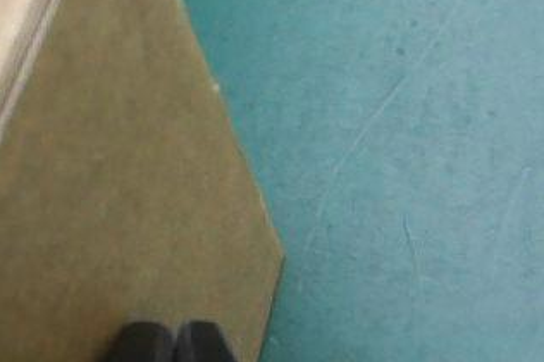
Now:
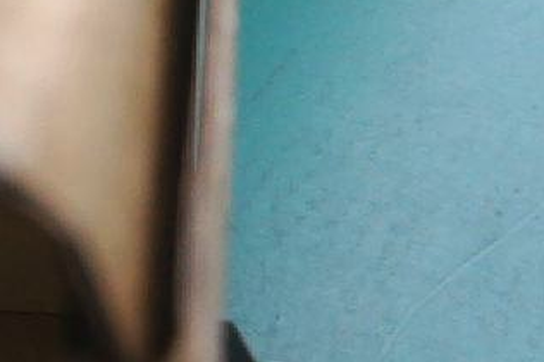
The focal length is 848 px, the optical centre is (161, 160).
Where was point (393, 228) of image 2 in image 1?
[306, 95]
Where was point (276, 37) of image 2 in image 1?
out of view
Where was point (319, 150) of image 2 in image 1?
[224, 37]
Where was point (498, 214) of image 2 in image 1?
[400, 53]
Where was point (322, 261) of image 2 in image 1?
[248, 145]
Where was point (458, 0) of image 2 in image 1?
out of view
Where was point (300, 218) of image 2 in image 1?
hidden
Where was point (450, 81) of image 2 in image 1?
out of view
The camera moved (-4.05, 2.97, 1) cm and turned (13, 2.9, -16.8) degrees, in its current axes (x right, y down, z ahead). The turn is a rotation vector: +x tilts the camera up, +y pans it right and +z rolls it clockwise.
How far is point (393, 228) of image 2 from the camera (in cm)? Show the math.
Same point in image 1: (306, 95)
Lens distortion: small
With the camera's turn undone = (306, 95) rotated by (-13, -2.9, 16.8) degrees = (249, 325)
Parallax in x = 249 - 393 = -144 px
Pixels from centre = 249 - 161 = 88 px
Depth = (focal length * move right - pixels from centre * move ahead) / parallax = (848 * (-4.05) - 88 * 1) / (-144) = (-3434.4 - 88) / (-144) = -3522.4 / (-144) = 24.5 cm
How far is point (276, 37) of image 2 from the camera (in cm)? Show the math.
Same point in image 1: out of view, so can't triangulate
Depth by eye ≈ 28.1 cm
